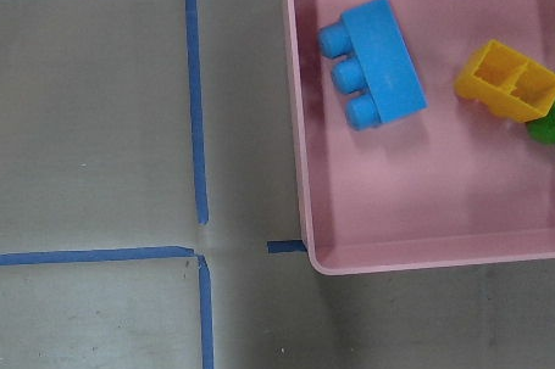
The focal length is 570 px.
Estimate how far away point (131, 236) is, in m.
0.500
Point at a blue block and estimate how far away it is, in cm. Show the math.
Pixel: (373, 60)
Opposite edges: (349, 10), (392, 120)
Size in pixels = √((392 - 349)² + (120 - 10)²) = 118 px
True size ≈ 9.4 cm
Depth = focal length · true size / size in pixels = 570 · 9.4 / 118 = 45.4 cm
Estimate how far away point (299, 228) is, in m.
0.493
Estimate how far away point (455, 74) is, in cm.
48.0
